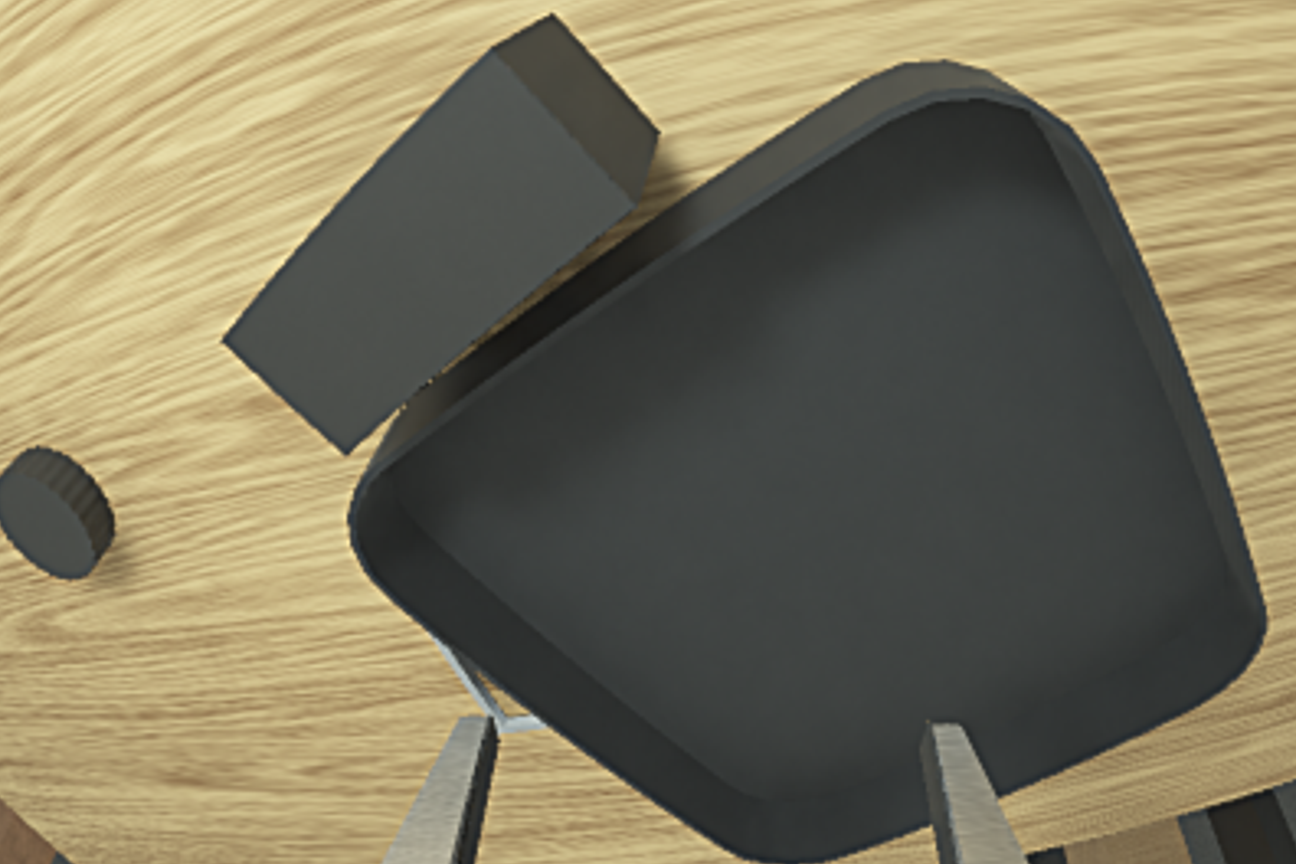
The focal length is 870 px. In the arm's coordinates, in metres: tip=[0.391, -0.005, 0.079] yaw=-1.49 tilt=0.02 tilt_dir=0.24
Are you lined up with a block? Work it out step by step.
Block: pixel (450, 234)
Spot straight below the gripper: (718, 351)
Error right in the image ≈ -0.053 m
Error up in the image ≈ 0.056 m
Image right, in the arm's axes = (cos(yaw), sin(yaw)) = (cos(-1.49), sin(-1.49)) = (0.081, -0.997)
Image up, in the arm's axes = (-sin(yaw), cos(yaw)) = (0.997, 0.081)
Move = error right × image right + error up × image up = -0.053 × (0.081, -0.997) + 0.056 × (0.997, 0.081) = (0.052, 0.057) m
Target = tip + move = (0.391, -0.005) + (0.052, 0.057) = (0.443, 0.052) m
Length of the move = √(0.052² + 0.057²) = 0.077 m
Lined up (within 0.02 m)? 0.077 ≥ 0.02, so no
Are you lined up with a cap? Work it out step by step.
Cap: pixel (54, 512)
Spot straight below the gripper: (718, 351)
Error right in the image ≈ -0.249 m
Error up in the image ≈ -0.057 m
Image right, in the arm's axes = (cos(yaw), sin(yaw)) = (cos(-1.49), sin(-1.49)) = (0.081, -0.997)
Image up, in the arm's axes = (-sin(yaw), cos(yaw)) = (0.997, 0.081)
Move = error right × image right + error up × image up = -0.249 × (0.081, -0.997) + (-0.057) × (0.997, 0.081) = (-0.077, 0.244) m
Target = tip + move = (0.391, -0.005) + (-0.077, 0.244) = (0.314, 0.239) m
Length of the move = √((-0.077)² + 0.244²) = 0.256 m
Lined up (within 0.02 m)? 0.256 ≥ 0.02, so no
